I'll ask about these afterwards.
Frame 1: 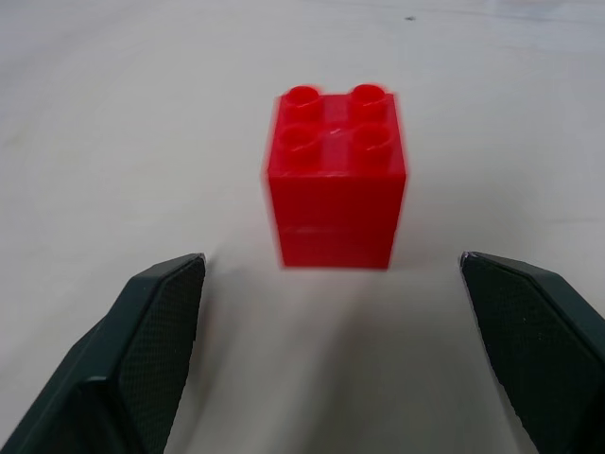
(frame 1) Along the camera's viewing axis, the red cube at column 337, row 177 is 7.7 cm out.
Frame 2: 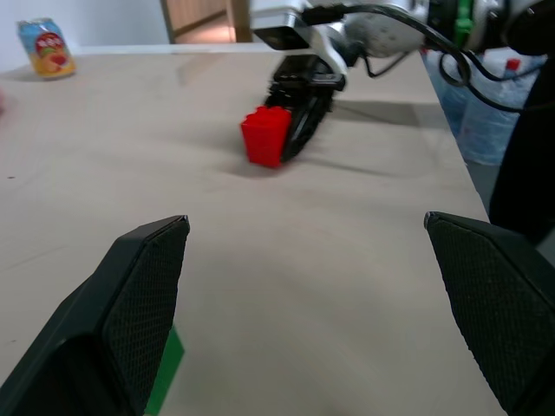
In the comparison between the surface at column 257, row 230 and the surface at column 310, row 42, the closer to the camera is the surface at column 257, row 230.
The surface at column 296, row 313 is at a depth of 18.0 cm.
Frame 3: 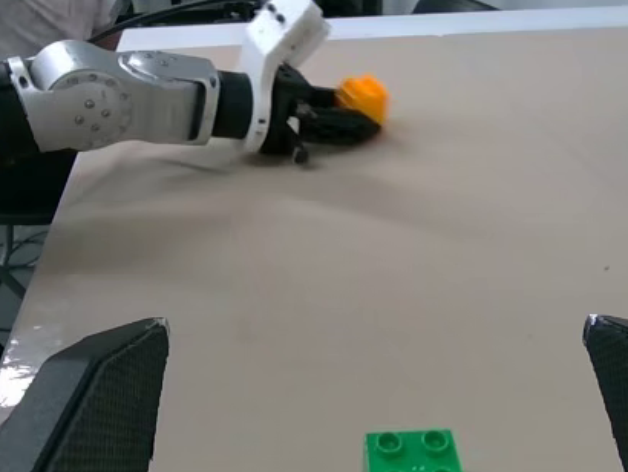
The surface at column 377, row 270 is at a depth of 34.5 cm.
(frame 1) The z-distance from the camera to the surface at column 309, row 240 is 9.3 cm.
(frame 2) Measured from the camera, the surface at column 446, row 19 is 31.4 cm away.
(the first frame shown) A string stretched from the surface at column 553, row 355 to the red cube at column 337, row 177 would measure 5.1 cm.
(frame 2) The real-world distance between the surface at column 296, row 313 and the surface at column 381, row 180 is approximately 15.0 cm.
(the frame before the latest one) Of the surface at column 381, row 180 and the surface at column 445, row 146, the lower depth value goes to the surface at column 381, row 180.
